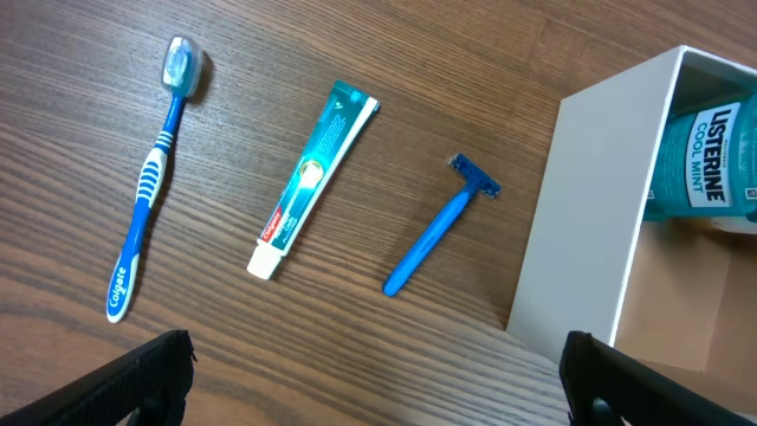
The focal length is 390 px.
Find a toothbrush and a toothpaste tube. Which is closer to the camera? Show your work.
Toothbrush: pixel (182, 63), depth ≈ 23.5 cm
Toothpaste tube: pixel (350, 108), depth ≈ 26.2 cm
Compare the depths: 23.5 < 26.2
Answer: toothbrush
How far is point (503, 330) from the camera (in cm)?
28.9
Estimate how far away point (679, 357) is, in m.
0.311
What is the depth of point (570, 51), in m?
0.295
